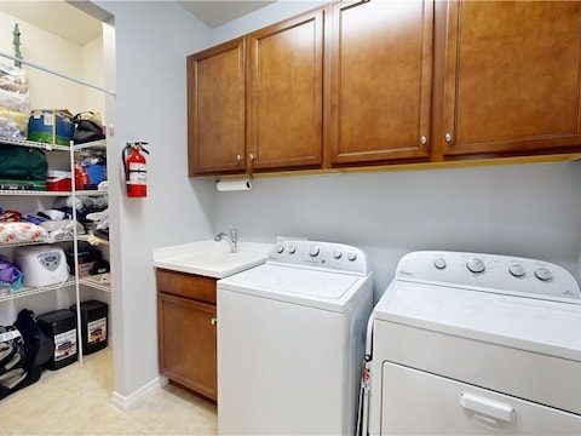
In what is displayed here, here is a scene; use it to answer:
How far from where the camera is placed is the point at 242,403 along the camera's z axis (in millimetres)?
1364

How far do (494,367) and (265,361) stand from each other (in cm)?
83

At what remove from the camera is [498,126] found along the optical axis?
126 centimetres

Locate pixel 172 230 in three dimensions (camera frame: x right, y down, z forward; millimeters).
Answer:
(-819, 86, 1897)

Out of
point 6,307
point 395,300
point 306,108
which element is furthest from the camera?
point 6,307

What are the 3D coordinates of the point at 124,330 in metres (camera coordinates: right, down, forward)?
(-0.99, 0.66, 1.61)

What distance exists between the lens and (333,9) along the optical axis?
1518 millimetres

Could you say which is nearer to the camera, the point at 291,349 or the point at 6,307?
the point at 291,349

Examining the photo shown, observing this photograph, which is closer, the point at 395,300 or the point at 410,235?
the point at 395,300

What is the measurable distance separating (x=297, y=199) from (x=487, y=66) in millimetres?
1174

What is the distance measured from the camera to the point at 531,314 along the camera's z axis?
45.3 inches

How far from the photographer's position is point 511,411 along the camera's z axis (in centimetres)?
93

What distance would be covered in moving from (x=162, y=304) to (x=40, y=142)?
1468mm

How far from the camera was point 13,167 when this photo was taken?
1.81 metres

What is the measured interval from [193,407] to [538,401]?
5.40 feet

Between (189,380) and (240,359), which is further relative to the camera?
(189,380)

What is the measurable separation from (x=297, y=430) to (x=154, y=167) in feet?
5.27

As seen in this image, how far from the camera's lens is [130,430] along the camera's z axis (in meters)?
1.48

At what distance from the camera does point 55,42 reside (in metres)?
2.31

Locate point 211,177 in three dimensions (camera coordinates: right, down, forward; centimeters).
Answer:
(-61, -30, 210)

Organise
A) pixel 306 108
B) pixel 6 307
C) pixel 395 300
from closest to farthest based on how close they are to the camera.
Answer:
pixel 395 300 < pixel 306 108 < pixel 6 307

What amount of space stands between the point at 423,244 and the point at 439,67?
88cm

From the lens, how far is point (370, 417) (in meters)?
1.14
